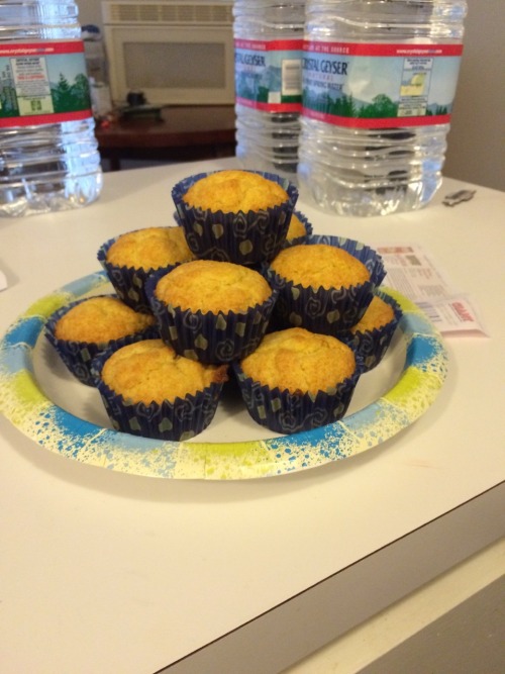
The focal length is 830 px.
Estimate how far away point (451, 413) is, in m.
0.47
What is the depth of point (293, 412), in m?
0.45
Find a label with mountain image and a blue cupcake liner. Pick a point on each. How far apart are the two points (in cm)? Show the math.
Label with mountain image: at (379, 84), depth: about 71.6 cm
Blue cupcake liner: at (156, 412), depth: about 44.3 cm
Difference across the image: about 30.3 cm
Depth difference = 71.6 - 44.3 = 27.3 cm
Total distance = sqrt(difference across the image^2 + depth difference^2) = sqrt(30.3^2 + 27.3^2) = 40.8 cm
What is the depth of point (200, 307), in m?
0.45
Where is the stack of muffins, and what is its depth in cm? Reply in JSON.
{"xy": [231, 312], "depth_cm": 44.8}
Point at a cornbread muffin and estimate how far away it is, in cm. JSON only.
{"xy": [158, 390], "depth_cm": 44.5}
